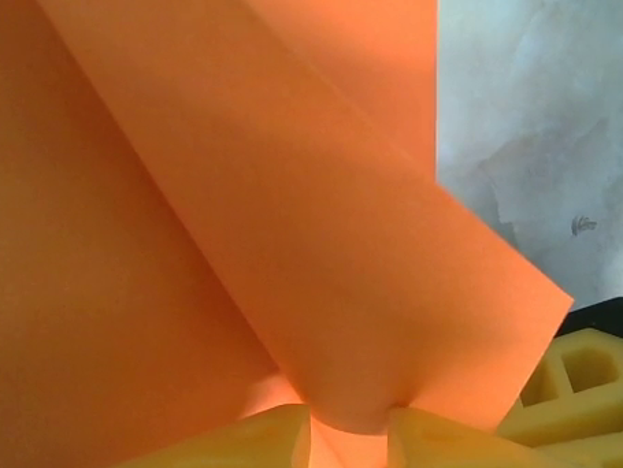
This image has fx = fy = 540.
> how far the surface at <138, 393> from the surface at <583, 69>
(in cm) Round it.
13 cm
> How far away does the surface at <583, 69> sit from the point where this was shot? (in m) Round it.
The surface at <583, 69> sits about 0.13 m away.
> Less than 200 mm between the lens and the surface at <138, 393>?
yes
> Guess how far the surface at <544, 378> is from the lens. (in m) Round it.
Somewhere near 0.10 m.
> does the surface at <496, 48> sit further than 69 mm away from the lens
yes
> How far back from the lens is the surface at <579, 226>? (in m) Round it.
Estimated at 0.15 m.
